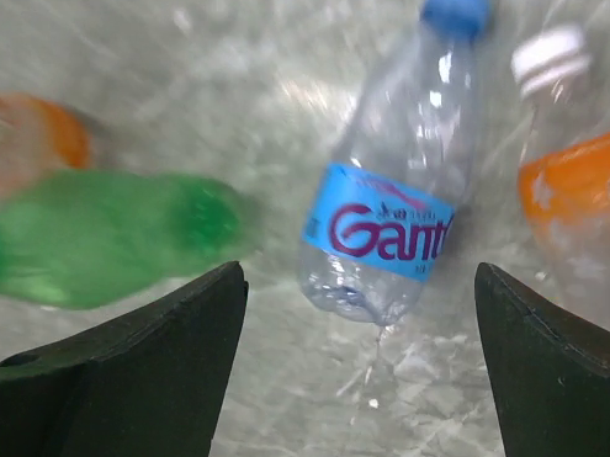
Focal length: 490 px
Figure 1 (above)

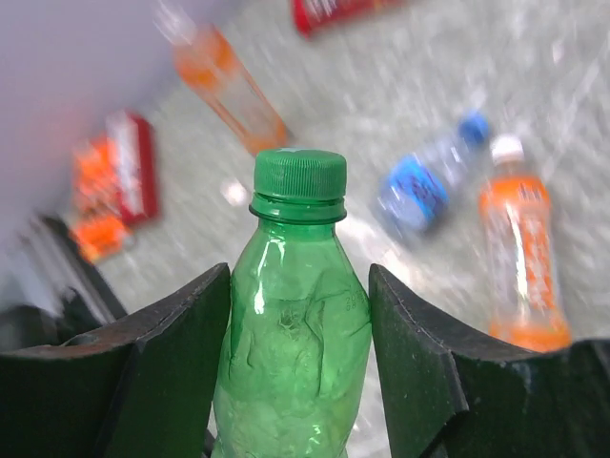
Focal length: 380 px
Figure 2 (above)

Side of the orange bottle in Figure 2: left.
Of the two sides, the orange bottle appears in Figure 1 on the right.
